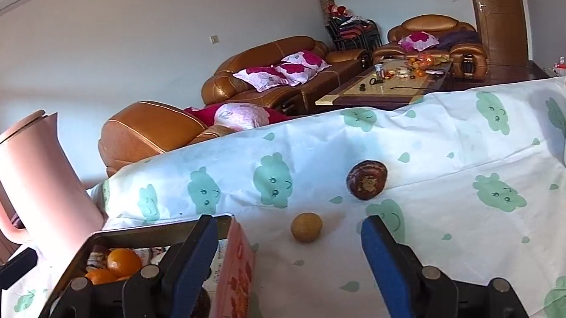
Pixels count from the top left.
The real-world width of the small tan round fruit seen at <306, 228> is close to 27 mm.
A grasp on the dark brown fruit seen at <367, 178> requires a jaw opening of about 42 mm.
